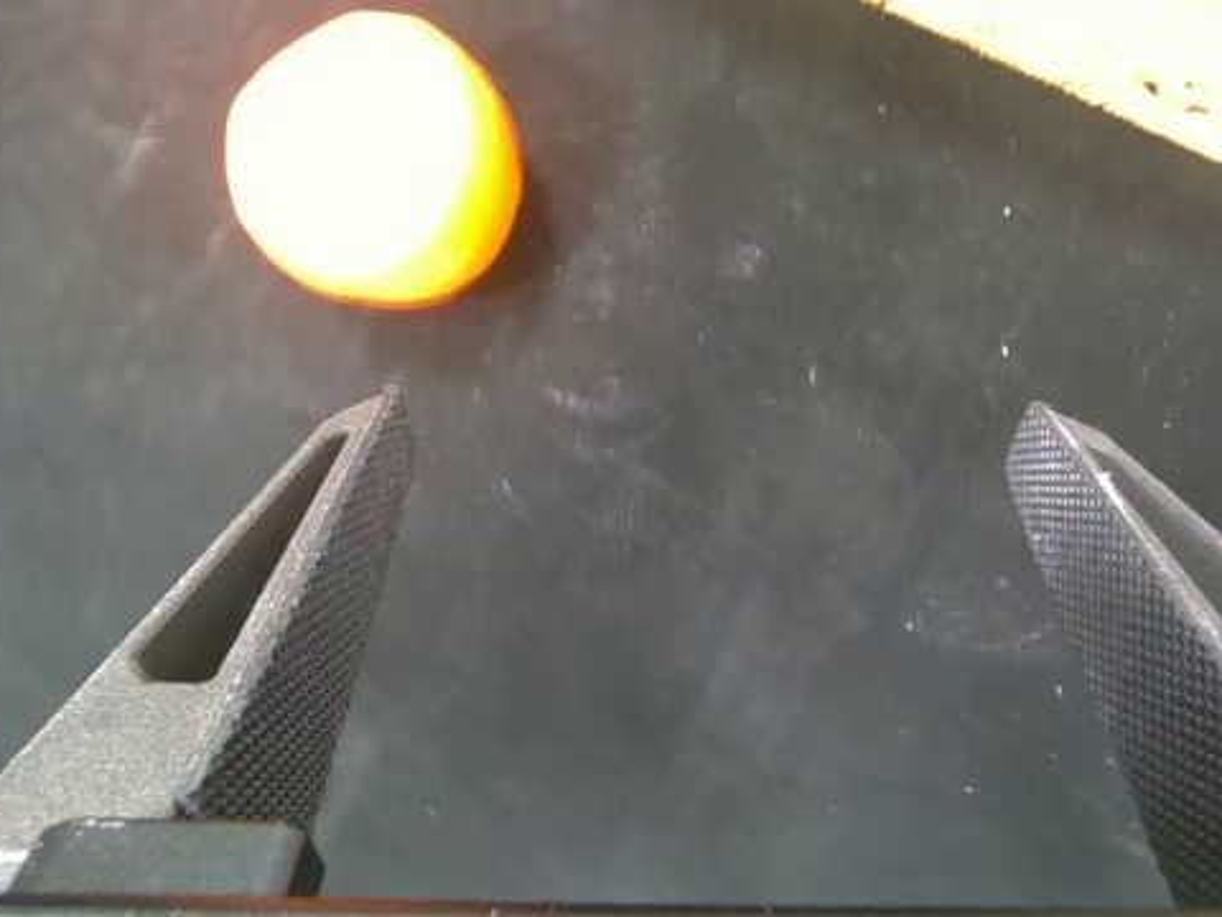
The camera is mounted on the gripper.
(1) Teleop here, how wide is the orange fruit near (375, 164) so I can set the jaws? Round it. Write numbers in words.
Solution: Seven centimetres.
